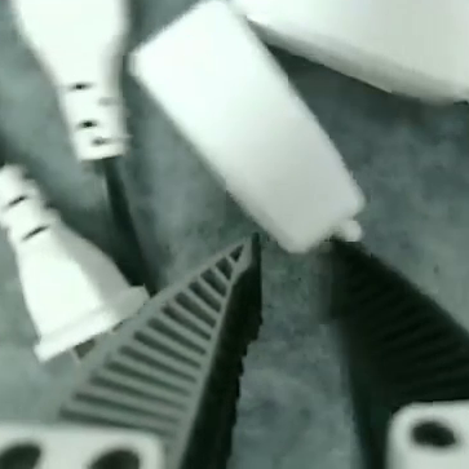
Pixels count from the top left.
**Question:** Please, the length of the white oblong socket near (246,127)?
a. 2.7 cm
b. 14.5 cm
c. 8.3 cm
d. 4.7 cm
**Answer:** d. 4.7 cm

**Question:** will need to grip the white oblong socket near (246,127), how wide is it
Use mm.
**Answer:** 20 mm

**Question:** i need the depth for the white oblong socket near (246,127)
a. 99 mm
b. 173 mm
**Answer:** a. 99 mm

